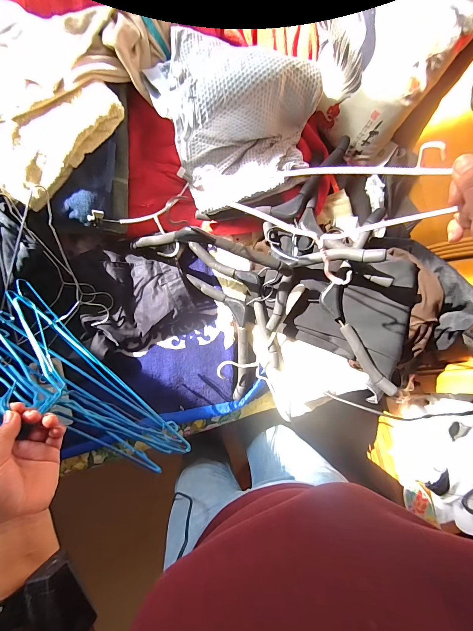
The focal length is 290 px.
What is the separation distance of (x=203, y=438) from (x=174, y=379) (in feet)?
1.522

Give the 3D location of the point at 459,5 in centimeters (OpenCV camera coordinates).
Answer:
(36.5, -50.7, 48.1)

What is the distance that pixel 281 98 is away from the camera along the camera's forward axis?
0.591 metres

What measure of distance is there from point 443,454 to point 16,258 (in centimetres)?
112.4

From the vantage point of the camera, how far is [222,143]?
644 millimetres

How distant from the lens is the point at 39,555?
282 mm

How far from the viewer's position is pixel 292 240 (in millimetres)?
676

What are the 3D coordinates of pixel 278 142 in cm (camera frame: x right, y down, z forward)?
(9.4, -38.9, 66.2)

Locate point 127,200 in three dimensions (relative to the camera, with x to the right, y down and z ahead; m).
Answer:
(-0.254, -0.269, 0.688)

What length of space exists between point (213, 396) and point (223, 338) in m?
0.149

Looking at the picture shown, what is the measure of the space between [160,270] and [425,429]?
845mm

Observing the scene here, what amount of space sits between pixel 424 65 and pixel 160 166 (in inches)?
21.61

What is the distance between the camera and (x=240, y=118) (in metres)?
0.599

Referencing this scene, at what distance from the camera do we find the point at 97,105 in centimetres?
54.0

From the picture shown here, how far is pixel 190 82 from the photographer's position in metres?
0.556

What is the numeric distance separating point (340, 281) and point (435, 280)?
0.256m

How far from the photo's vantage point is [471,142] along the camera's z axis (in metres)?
0.559

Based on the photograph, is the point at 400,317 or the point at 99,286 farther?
the point at 99,286

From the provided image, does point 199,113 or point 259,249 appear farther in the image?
point 259,249

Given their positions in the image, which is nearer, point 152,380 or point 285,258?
point 285,258

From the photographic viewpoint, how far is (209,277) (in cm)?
74.3
